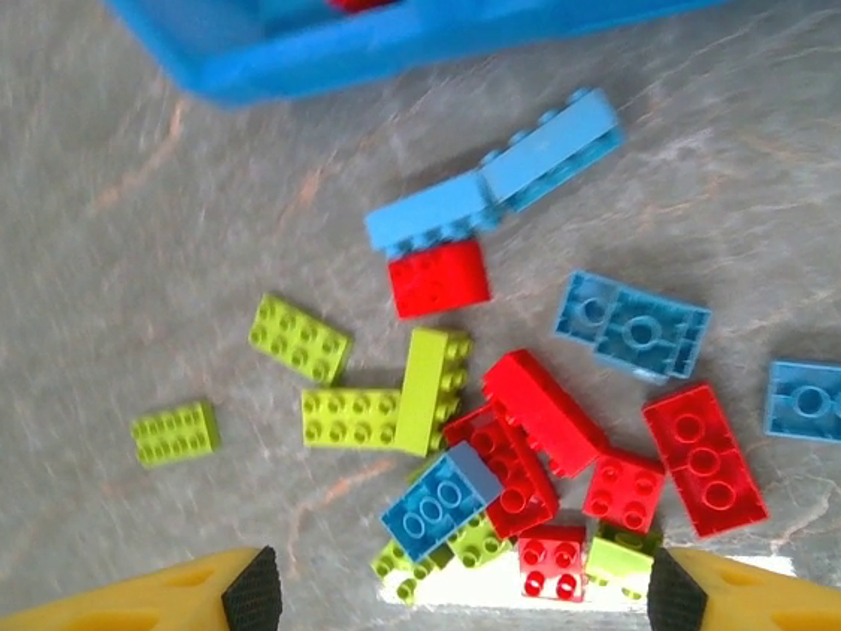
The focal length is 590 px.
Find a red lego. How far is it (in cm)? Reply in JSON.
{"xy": [701, 455], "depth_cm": 26.1}
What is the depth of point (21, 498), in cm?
45.8
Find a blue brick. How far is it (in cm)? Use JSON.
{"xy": [820, 402], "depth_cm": 24.2}
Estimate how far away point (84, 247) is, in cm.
41.3
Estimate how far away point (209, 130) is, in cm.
36.7
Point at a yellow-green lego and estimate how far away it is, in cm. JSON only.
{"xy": [290, 335], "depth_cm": 34.6}
